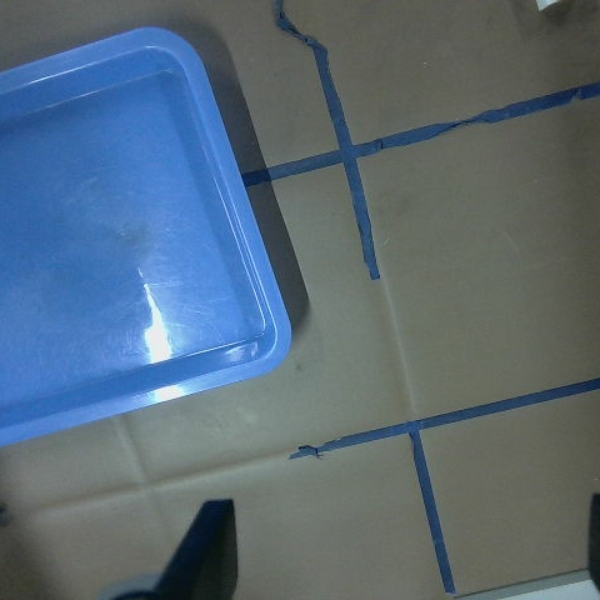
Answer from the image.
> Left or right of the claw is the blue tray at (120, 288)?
left
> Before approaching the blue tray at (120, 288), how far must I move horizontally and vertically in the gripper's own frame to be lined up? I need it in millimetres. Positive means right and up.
-212, 33
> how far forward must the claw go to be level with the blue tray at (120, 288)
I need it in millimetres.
315
